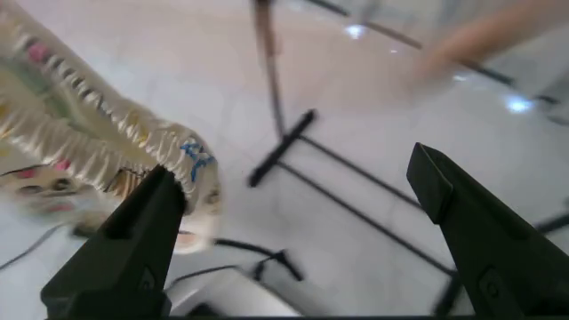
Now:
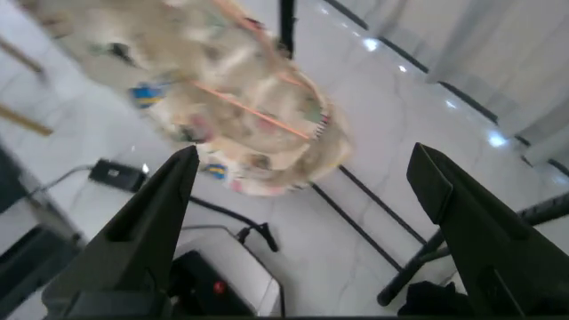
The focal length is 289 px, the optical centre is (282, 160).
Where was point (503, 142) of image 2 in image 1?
[526, 105]
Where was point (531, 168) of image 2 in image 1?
[563, 126]
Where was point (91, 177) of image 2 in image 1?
[75, 233]
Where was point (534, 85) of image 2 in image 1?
[549, 35]
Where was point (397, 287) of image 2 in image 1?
[451, 295]
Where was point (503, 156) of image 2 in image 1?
[529, 120]
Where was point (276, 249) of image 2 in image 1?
[300, 277]
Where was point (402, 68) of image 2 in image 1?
[393, 50]
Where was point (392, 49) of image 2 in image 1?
[379, 32]
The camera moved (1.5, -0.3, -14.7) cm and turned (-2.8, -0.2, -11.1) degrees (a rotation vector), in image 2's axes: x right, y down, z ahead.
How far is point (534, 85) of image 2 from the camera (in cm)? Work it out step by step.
Same point in image 1: (549, 35)
Lens distortion: small
With the camera's turn undone = (549, 35) rotated by (2.8, 0.2, 11.1) degrees = (577, 73)
Parallax in x = 577 − 534 = 43 px
Pixels from centre = 577 − 282 = 295 px
Depth = (focal length × move right − pixels from centre × move ahead) ÷ parallax = (289 × 1.5 − 295 × (-14.7)) ÷ 43 = (433.5 − (-4336.5)) ÷ 43 = 4770 ÷ 43 = 110.9 cm
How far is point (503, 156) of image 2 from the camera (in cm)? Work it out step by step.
Same point in image 1: (529, 120)
Lens distortion: small
With the camera's turn undone = (529, 120) rotated by (2.8, 0.2, 11.1) degrees = (536, 154)
Parallax in x = 536 − 503 = 33 px
Pixels from centre = 536 − 282 = 254 px
Depth = (focal length × move right − pixels from centre × move ahead) ÷ parallax = (289 × 1.5 − 254 × (-14.7)) ÷ 33 = (433.5 − (-3733.8)) ÷ 33 = 4167.3 ÷ 33 = 126.3 cm
